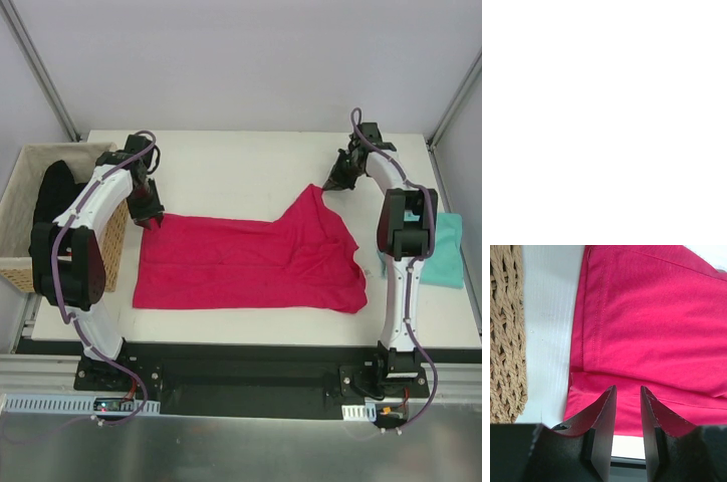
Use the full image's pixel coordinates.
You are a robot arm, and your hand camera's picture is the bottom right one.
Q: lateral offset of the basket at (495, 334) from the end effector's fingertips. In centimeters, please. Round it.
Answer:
Left: 11 cm.
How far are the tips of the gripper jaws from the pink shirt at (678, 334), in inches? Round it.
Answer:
4 in.
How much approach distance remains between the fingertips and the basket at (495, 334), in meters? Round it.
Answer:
0.04 m.
